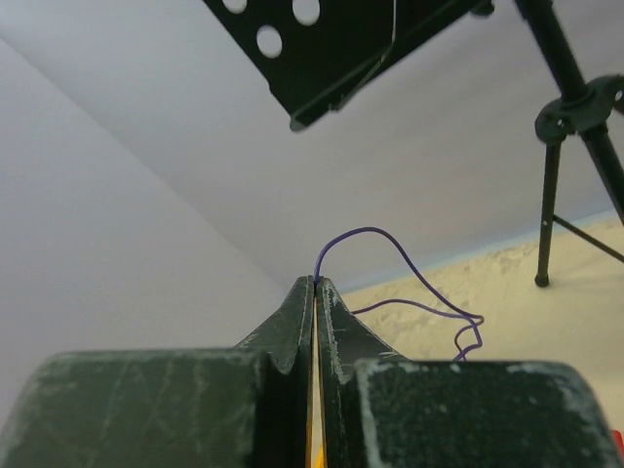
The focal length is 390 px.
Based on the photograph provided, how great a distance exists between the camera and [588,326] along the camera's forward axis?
1.598 ft

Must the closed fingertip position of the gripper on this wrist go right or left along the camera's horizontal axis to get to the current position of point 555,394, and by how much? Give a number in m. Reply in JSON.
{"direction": "right", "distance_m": 0.021}

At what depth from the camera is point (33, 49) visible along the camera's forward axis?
738mm

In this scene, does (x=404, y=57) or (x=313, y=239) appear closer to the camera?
(x=404, y=57)

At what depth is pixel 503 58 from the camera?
0.511 metres

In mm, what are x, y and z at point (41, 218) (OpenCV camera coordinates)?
(-507, -38, 690)

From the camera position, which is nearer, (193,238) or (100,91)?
(100,91)

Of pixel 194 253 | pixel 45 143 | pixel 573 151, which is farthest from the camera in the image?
pixel 194 253

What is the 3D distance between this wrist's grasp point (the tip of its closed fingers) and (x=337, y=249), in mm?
716

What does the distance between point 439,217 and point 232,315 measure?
521mm

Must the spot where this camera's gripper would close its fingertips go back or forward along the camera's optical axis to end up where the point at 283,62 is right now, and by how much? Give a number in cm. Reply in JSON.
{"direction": "forward", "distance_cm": 17.6}

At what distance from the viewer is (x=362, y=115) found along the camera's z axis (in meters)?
0.629

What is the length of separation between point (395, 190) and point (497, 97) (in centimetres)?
23.1

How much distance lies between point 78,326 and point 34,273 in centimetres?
11.7

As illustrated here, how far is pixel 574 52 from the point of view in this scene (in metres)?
0.481

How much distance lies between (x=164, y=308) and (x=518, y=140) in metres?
0.727

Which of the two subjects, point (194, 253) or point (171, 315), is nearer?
point (171, 315)

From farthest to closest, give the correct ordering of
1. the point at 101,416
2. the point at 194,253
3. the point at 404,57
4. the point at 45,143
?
the point at 194,253 → the point at 45,143 → the point at 404,57 → the point at 101,416

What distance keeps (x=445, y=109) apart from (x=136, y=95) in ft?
1.895

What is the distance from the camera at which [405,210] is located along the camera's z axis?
0.733m

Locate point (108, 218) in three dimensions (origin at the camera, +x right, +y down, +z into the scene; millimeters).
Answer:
(-429, -43, 774)

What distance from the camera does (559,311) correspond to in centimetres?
52.7

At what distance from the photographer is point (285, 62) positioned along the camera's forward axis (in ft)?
1.068

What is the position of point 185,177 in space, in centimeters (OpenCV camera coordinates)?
(-30.2, -14.0, 86.1)

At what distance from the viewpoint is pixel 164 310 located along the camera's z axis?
798mm

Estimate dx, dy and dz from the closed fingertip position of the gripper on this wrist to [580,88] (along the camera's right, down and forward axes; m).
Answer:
(0.215, -0.142, 0.160)

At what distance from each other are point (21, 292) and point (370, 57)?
679mm
